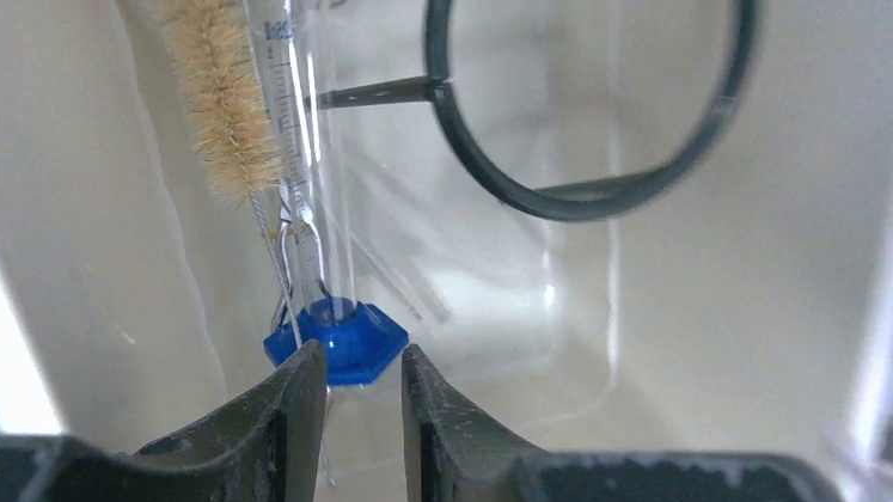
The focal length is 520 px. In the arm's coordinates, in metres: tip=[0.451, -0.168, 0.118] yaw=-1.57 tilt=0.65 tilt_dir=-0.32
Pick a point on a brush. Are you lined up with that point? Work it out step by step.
Brush: pixel (219, 95)
Going straight down, the gripper lands at: (334, 292)
Gap right in the image ≈ -0.038 m
Gap up in the image ≈ 0.072 m
Image right, in the arm's axes = (cos(yaw), sin(yaw)) = (cos(-1.57), sin(-1.57)) = (0.001, -1.000)
Image up, in the arm's axes = (-sin(yaw), cos(yaw)) = (1.000, 0.001)
Move = gap right × image right + gap up × image up = -0.038 × (0.001, -1.000) + 0.072 × (1.000, 0.001) = (0.072, 0.038) m
Target = tip + move = (0.451, -0.168) + (0.072, 0.038) = (0.523, -0.130) m
Length of the move = √(0.072² + 0.038²) = 0.081 m
Lined up (within 0.02 m)? 0.081 ≥ 0.02, so no
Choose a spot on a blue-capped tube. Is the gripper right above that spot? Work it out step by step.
Blue-capped tube: pixel (340, 340)
Going straight down, the gripper lands at: (334, 292)
Gap right in the image ≈ -0.001 m
Gap up in the image ≈ -0.013 m
Image right, in the arm's axes = (cos(yaw), sin(yaw)) = (cos(-1.57), sin(-1.57)) = (0.001, -1.000)
Image up, in the arm's axes = (-sin(yaw), cos(yaw)) = (1.000, 0.001)
Move = gap right × image right + gap up × image up = -0.001 × (0.001, -1.000) + (-0.013) × (1.000, 0.001) = (-0.013, 0.001) m
Target = tip + move = (0.451, -0.168) + (-0.013, 0.001) = (0.438, -0.167) m
Length of the move = √((-0.013)² + 0.001²) = 0.013 m
Lined up (within 0.02 m)? 0.013 < 0.02, so yes
